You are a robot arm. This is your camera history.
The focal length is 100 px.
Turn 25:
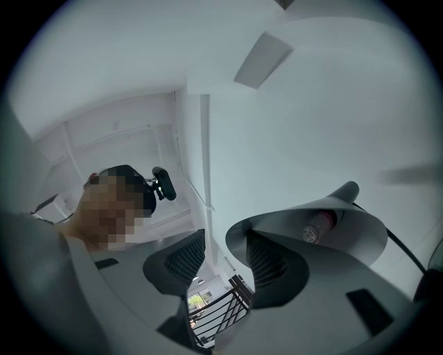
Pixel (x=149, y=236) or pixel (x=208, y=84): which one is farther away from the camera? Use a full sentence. Ranking pixel (x=149, y=236) and pixel (x=208, y=84) by depth, the farther comes out as pixel (x=149, y=236).
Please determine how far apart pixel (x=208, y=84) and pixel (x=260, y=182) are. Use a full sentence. Going straight from pixel (x=208, y=84) to pixel (x=260, y=182) covers 540 millimetres.
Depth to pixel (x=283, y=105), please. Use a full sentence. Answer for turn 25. Measured from the camera, pixel (x=283, y=105) is 303 millimetres away.
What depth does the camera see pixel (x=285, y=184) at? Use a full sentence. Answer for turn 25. The range from the camera to pixel (x=285, y=184) is 403 millimetres.
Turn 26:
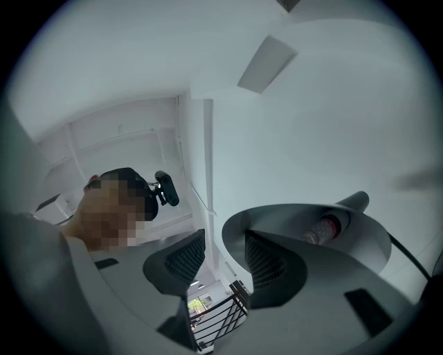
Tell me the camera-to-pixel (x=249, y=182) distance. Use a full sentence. The distance from the camera to pixel (x=249, y=182) is 590 millimetres.
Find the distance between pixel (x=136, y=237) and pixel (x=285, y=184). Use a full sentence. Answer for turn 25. The real-world distance between pixel (x=136, y=237) and pixel (x=285, y=184) is approximately 3595 millimetres.
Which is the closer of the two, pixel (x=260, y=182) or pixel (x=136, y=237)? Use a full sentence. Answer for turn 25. In the depth comparison of pixel (x=260, y=182) and pixel (x=136, y=237), the closer one is pixel (x=260, y=182).
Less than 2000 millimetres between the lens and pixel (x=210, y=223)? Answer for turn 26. yes
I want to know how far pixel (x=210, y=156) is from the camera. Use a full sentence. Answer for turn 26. The distance from the camera to pixel (x=210, y=156) is 904 millimetres.
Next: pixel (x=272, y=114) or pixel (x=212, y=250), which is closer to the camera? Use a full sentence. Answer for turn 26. Of the two, pixel (x=272, y=114) and pixel (x=212, y=250), the one nearest the camera is pixel (x=272, y=114).
